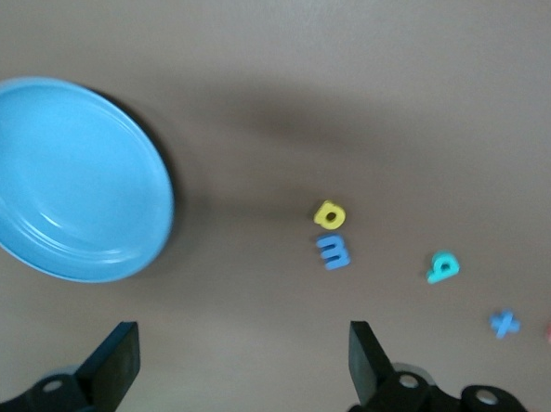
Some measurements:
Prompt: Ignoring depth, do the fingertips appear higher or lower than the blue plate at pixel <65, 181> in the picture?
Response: In the picture, the fingertips appear lower than the blue plate at pixel <65, 181>.

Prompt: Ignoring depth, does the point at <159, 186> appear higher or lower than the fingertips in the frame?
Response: The point at <159, 186> is higher in the frame.

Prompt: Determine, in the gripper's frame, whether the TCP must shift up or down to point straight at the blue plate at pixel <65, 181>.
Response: It's up in the gripper's frame.

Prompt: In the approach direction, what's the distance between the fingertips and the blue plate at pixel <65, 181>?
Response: 18.5 centimeters.

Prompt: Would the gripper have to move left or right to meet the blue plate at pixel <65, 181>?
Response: From what I can see, left.

